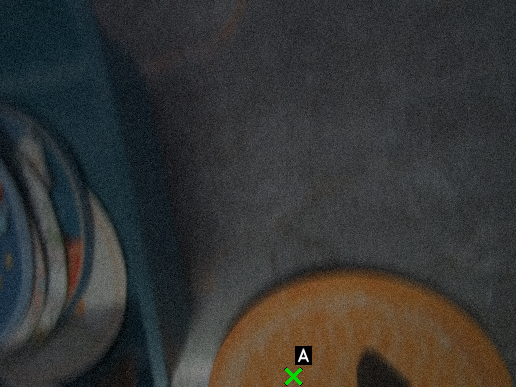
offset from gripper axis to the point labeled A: 0.036 meters right, 0.090 meters down.
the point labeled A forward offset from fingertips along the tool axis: 0.060 meters.
